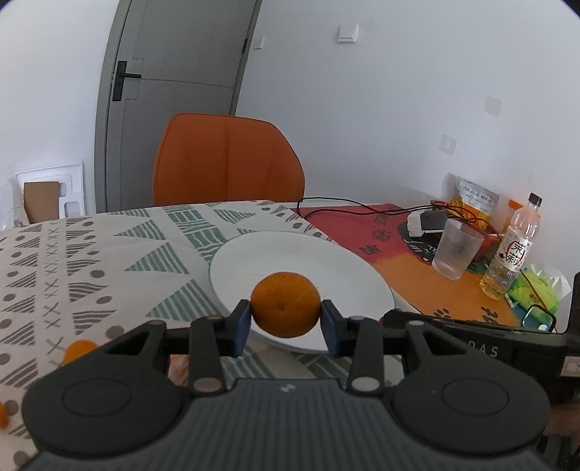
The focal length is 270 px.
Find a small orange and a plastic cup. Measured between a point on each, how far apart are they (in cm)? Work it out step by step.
Small orange: at (285, 301), depth ≈ 13.2 cm
Plastic cup: at (460, 244), depth ≈ 42.3 cm
Offset across the image ≈ 31.9 cm
Depth offset = 42.3 - 13.2 = 29.1 cm
Straight-line distance = sqrt(offset across the image^2 + depth offset^2) = sqrt(31.9^2 + 29.1^2) = 43.2 cm
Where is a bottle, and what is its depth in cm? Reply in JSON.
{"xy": [506, 263], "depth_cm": 39.4}
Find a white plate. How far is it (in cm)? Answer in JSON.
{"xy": [343, 278], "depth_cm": 33.8}
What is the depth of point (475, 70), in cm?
54.1
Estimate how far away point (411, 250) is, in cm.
53.4
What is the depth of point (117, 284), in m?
0.251
